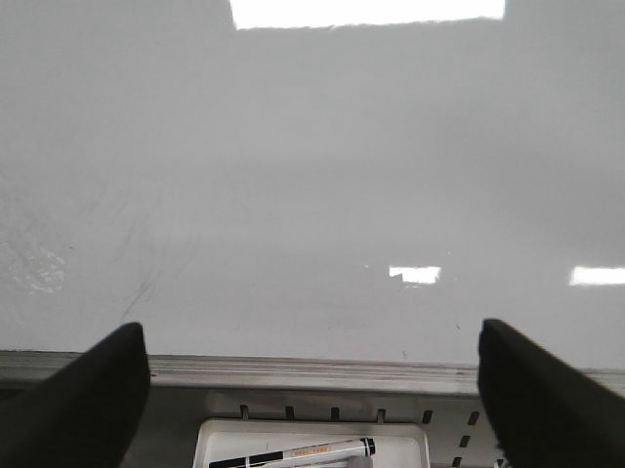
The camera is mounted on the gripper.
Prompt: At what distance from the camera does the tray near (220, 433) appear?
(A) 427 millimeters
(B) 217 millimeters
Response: (A)

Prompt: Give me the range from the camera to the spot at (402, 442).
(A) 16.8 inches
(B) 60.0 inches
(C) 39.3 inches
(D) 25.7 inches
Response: (A)

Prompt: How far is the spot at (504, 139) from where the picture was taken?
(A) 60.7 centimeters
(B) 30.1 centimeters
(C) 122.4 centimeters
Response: (B)

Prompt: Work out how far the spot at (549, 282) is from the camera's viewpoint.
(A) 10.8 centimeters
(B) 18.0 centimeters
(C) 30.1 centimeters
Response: (C)

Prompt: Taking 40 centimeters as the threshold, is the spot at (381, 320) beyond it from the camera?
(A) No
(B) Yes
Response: (A)

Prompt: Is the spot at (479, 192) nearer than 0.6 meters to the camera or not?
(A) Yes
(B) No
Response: (A)

